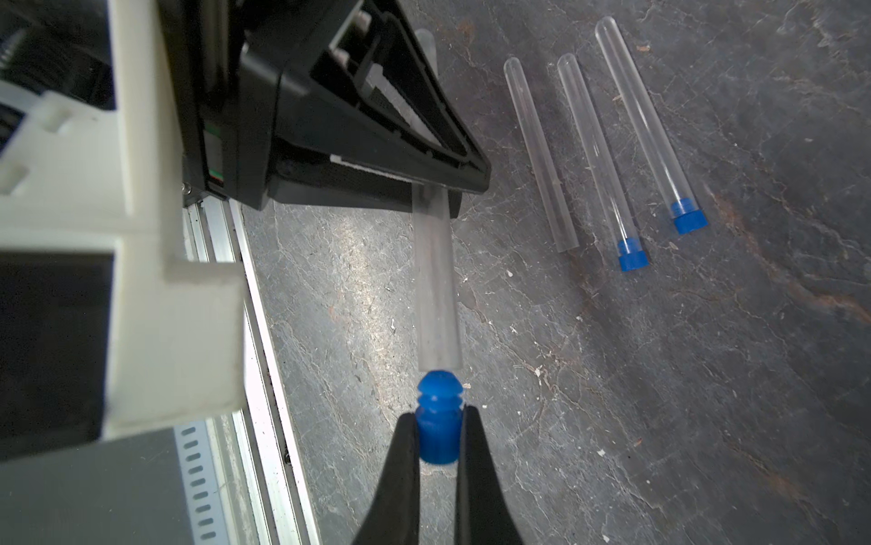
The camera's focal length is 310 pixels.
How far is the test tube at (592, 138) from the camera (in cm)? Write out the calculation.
True span ~ 16.1 cm
Endpoints: (564, 54), (636, 268)
Span in the image = sqrt((636 - 564)**2 + (268 - 54)**2) = 226 px
Distance = focal length * true span / span in the image = 310 * 16.1 / 226 = 22.1 cm
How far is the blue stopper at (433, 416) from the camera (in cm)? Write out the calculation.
True span ~ 1.3 cm
Endpoints: (415, 416), (461, 418)
Span in the image = sqrt((461 - 415)**2 + (418 - 416)**2) = 46 px
Distance = focal length * true span / span in the image = 310 * 1.3 / 46 = 8.8 cm
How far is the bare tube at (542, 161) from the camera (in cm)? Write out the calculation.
True span ~ 15.1 cm
Endpoints: (511, 57), (568, 248)
Span in the image = sqrt((568 - 511)**2 + (248 - 57)**2) = 199 px
Distance = focal length * true span / span in the image = 310 * 15.1 / 199 = 23.5 cm
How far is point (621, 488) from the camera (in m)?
0.21
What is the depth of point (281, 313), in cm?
28.1
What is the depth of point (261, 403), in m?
0.28
